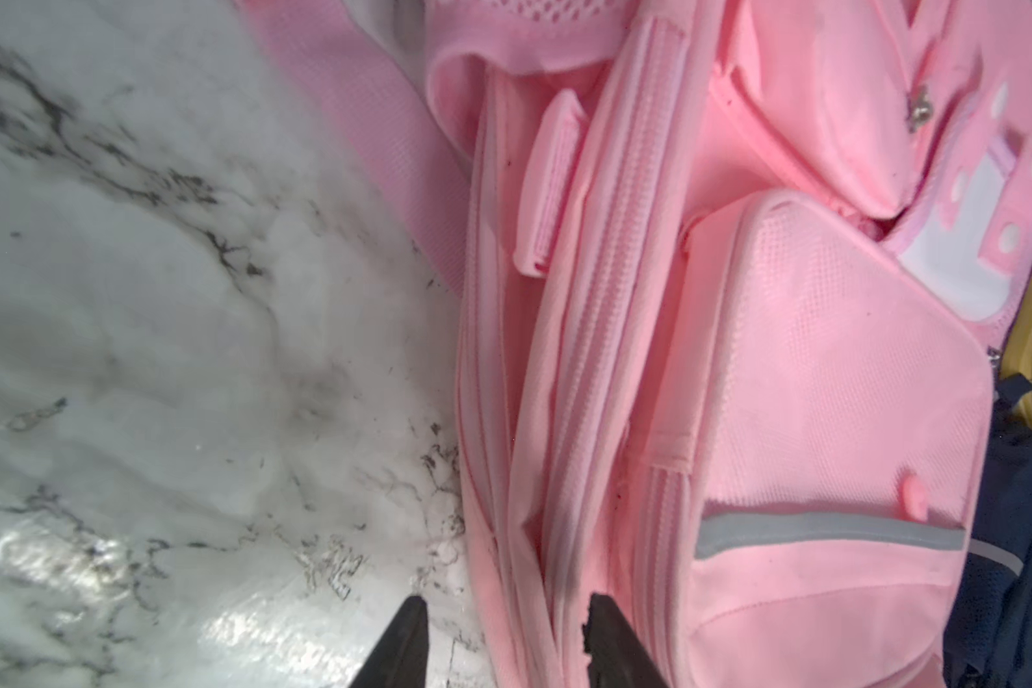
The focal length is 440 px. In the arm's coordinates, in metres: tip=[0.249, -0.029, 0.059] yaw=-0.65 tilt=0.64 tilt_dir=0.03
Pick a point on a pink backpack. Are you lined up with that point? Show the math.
Pink backpack: at (754, 197)
Spot straight below the gripper: (417, 523)
Offset right in the image ≈ 0.069 m
Offset up in the image ≈ 0.088 m
Image right, in the arm's axes = (cos(yaw), sin(yaw)) = (cos(-0.65), sin(-0.65)) = (0.796, -0.605)
Image up, in the arm's axes = (-sin(yaw), cos(yaw)) = (0.605, 0.796)
Move = offset right * image right + offset up * image up = 0.069 * (0.796, -0.605) + 0.088 * (0.605, 0.796) = (0.108, 0.028) m
Target = tip + move = (0.249, -0.029) + (0.108, 0.028) = (0.357, -0.001) m
Distance to move = sqrt(0.108^2 + 0.028^2) = 0.112 m
Lined up (within 0.02 m)? 0.112 >= 0.02, so no
